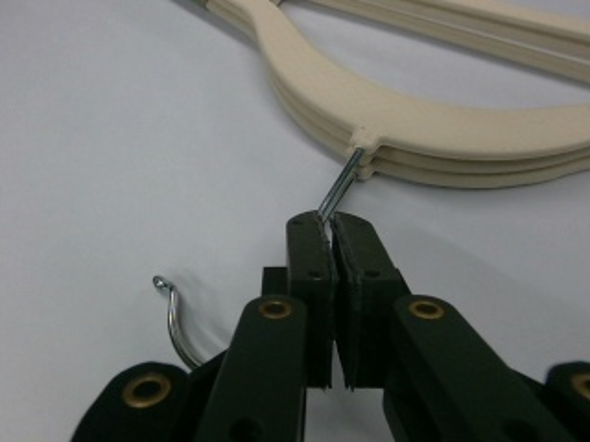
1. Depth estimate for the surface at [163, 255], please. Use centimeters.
13.1 cm
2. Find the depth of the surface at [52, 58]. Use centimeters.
18.2 cm
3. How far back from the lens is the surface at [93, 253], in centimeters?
13.5 cm
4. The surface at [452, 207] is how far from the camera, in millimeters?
125 mm
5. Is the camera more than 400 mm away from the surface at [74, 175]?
Nope
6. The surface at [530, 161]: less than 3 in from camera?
Nope
